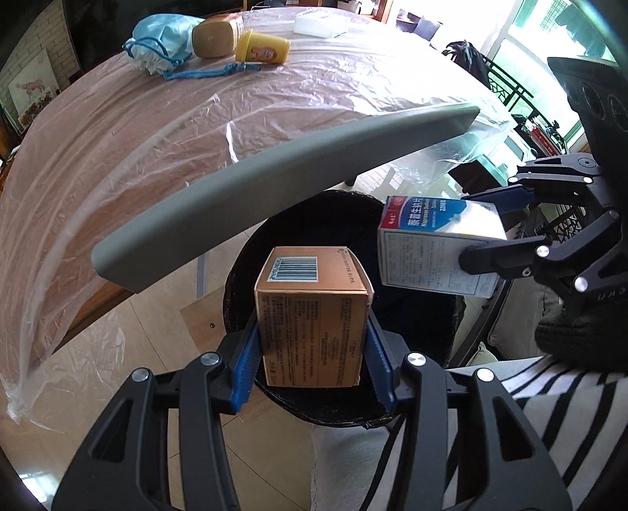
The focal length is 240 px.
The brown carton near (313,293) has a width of 4.5 centimeters.
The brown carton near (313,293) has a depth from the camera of 9.3 centimeters.
